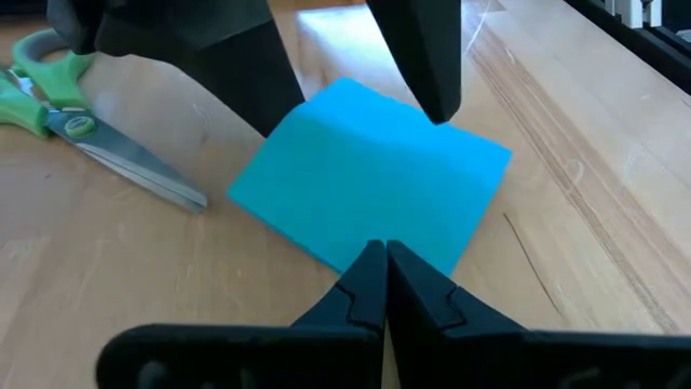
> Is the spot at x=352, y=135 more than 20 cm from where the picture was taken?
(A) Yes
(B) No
B
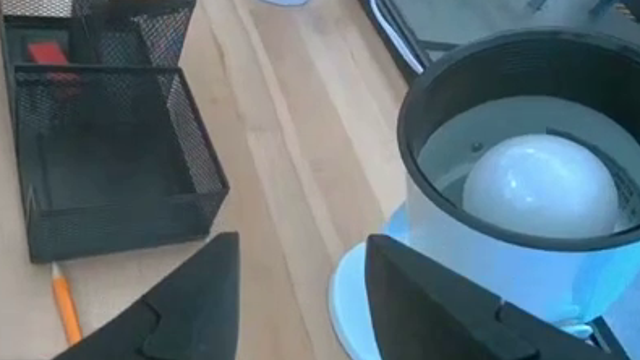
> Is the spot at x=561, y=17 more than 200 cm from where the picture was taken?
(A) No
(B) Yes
B
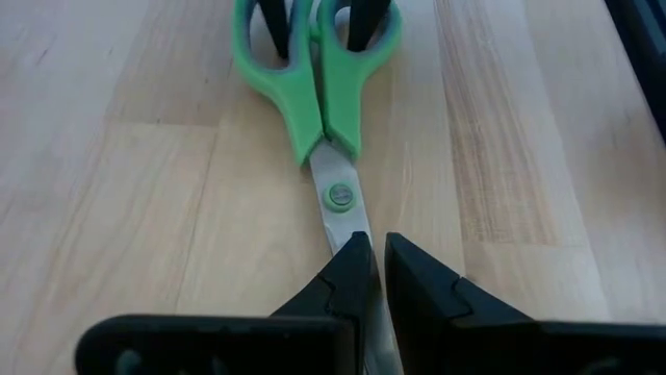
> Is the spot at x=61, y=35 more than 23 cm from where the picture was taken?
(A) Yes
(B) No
B
